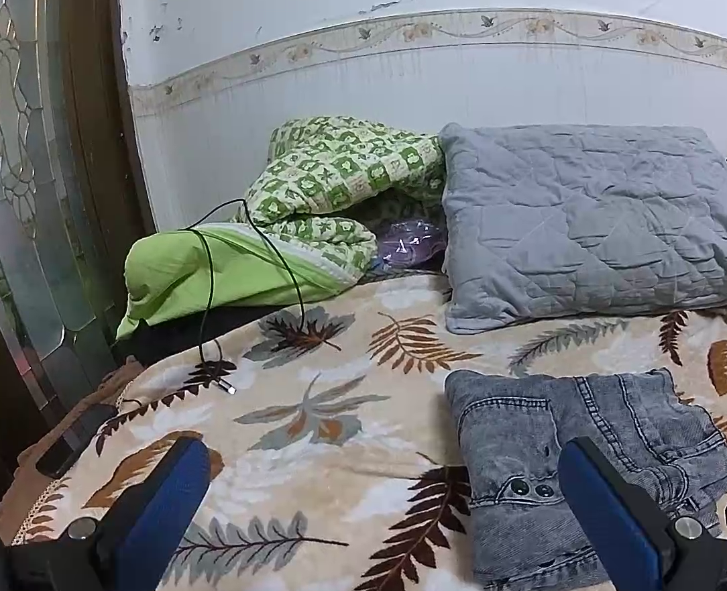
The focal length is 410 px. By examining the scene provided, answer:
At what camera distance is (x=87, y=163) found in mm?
864

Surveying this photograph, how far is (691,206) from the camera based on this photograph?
49.7cm

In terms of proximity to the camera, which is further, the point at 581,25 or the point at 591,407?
the point at 581,25

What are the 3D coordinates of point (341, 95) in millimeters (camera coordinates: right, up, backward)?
(-60, 506, -955)

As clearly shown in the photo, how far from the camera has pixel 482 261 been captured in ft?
1.921

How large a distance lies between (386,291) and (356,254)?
0.081 meters

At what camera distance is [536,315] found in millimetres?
580

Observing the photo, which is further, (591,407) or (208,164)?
(208,164)

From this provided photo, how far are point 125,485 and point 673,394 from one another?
580mm

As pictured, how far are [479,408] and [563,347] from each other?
25.0 centimetres

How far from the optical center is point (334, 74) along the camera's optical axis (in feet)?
3.064

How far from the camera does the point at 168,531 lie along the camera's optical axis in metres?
0.080

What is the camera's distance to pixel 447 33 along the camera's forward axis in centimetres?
83.6

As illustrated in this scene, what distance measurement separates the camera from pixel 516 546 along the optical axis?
220mm

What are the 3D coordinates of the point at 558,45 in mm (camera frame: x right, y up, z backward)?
(462, 618, -782)

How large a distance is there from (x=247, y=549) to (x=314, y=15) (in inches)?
43.36

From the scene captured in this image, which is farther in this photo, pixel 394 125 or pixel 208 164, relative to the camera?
pixel 208 164

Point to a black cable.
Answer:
(288, 270)
